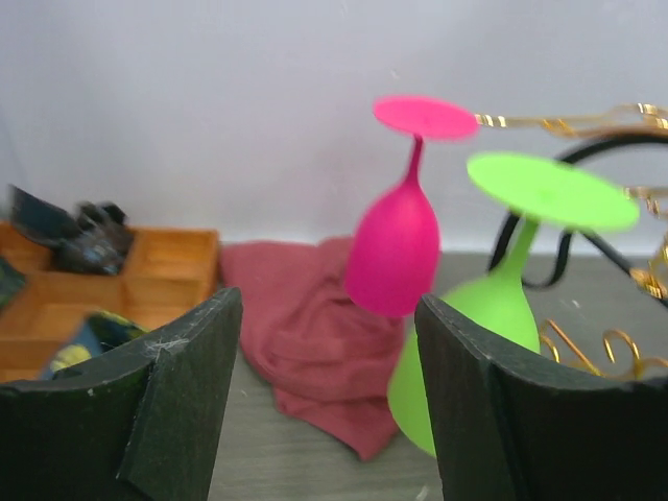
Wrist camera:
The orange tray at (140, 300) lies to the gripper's left.
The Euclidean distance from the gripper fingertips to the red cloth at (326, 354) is 0.24m.
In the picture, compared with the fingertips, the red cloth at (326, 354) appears lower.
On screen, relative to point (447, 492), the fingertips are higher.
